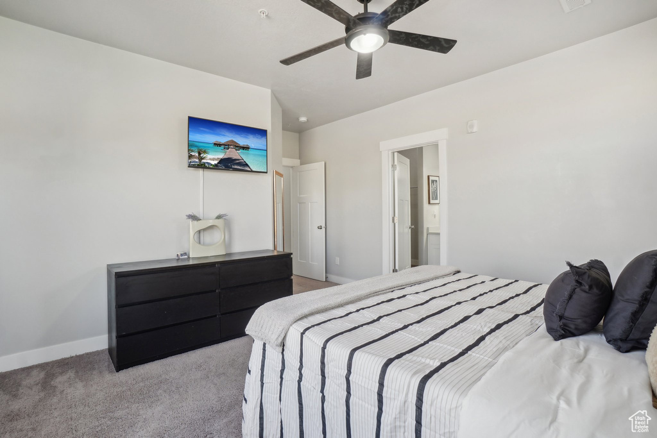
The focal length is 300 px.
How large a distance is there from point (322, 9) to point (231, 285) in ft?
7.30

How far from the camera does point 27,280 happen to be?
91.4 inches

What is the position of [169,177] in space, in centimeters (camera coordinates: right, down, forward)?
(-155, -41, 293)

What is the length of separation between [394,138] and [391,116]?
314 mm

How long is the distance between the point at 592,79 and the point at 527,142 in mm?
660

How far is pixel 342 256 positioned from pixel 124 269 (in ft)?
9.77

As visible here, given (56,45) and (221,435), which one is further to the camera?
(56,45)

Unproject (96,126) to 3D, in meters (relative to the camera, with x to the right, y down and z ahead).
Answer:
(-1.98, -0.79, 2.57)

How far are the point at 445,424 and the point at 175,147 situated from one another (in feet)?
10.1

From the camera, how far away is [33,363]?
91.9 inches

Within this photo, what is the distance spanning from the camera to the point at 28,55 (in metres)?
2.33

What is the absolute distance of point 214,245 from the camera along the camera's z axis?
3.04m

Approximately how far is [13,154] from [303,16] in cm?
241

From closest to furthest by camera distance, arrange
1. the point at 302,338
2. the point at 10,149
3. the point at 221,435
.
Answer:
the point at 302,338 → the point at 221,435 → the point at 10,149

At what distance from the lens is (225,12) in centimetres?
217

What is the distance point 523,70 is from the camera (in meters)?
2.94

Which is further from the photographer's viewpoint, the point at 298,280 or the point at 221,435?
the point at 298,280

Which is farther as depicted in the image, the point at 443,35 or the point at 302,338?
the point at 443,35

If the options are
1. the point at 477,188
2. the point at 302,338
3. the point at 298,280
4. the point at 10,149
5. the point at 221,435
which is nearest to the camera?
the point at 302,338

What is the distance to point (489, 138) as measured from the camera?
317 cm

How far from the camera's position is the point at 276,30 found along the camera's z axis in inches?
94.2

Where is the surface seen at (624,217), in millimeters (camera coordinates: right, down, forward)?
(2409, -10, 2453)

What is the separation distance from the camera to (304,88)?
3482 millimetres
